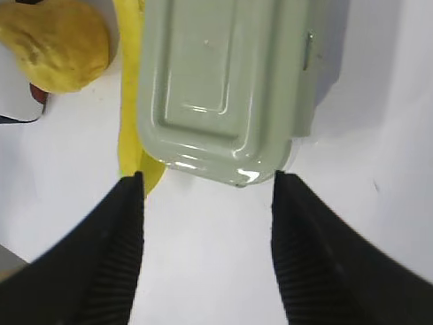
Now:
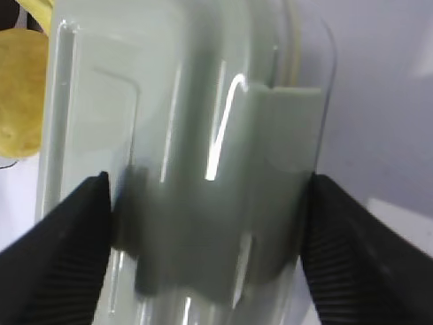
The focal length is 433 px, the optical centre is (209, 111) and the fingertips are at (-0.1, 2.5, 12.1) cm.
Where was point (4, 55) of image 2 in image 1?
[62, 11]
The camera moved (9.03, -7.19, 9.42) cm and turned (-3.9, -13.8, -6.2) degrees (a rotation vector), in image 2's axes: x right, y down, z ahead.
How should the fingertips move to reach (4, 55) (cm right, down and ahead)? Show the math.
Match in image 1: (62, 11)
Lens distortion: small
Without the rotation = (62, 11) rotated by (3.9, 13.8, 6.2) degrees = (182, -25)
Disparity in x = 182 − 4 = 178 px
Pixels from centre = 182 − 209 = -27 px
Depth = (focal length × move right − pixels from centre × move ahead) ÷ disparity = (433 × 9.03 − (-27) × 9.42) ÷ 178 = (3909.99 − (-254.34)) ÷ 178 = 4164.33 ÷ 178 = 23.4 cm
Right of the camera ≈ -10.9 cm
Down from the camera ≈ -3.0 cm
From the fingertips = (right, down, depth) − fingertips = (-10.9, -3.0, 23.4) − (-0.1, 2.5, 12.1) = (-10.8, -5.5, 11.3) cm
Between the fingers? no
